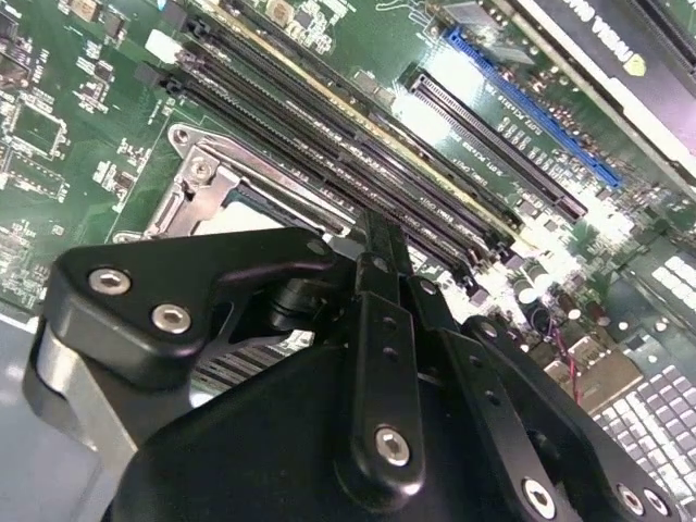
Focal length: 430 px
Point (x=159, y=297) lies at roughly 7 cm from the camera.
Checking point (x=324, y=410) against point (x=111, y=102), the one with less depth is point (x=324, y=410).
Point (x=324, y=310) has a depth from the camera of 11 cm.
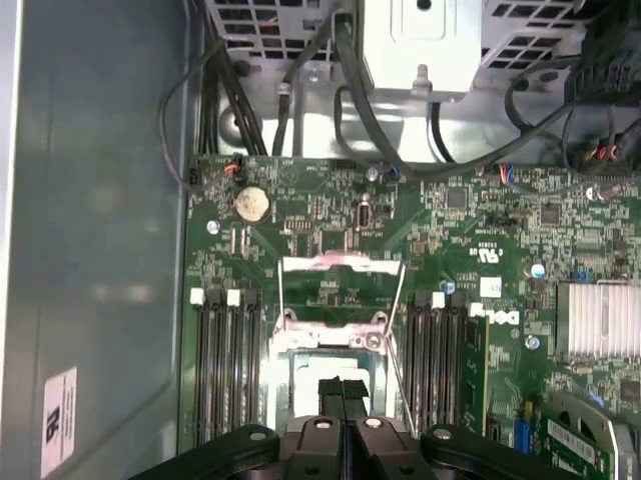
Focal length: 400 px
Point (x=19, y=34) lies at roughly 11 cm from the camera.
Checking point (x=95, y=149) against point (x=596, y=160), the one with less depth is point (x=95, y=149).
Point (x=44, y=190) has a depth from the camera of 12 cm.
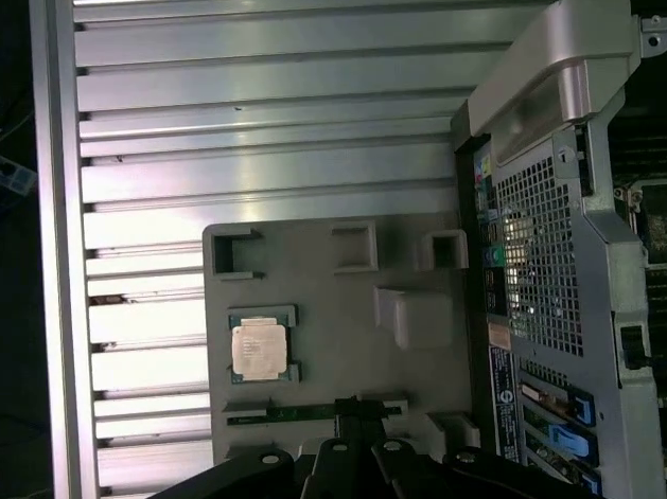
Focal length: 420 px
Point (x=121, y=189) lies at roughly 36 cm from the camera.
Checking point (x=181, y=407) against point (x=582, y=188), the one with less depth is point (x=582, y=188).
Point (x=331, y=378) has a depth from the camera of 35 cm.
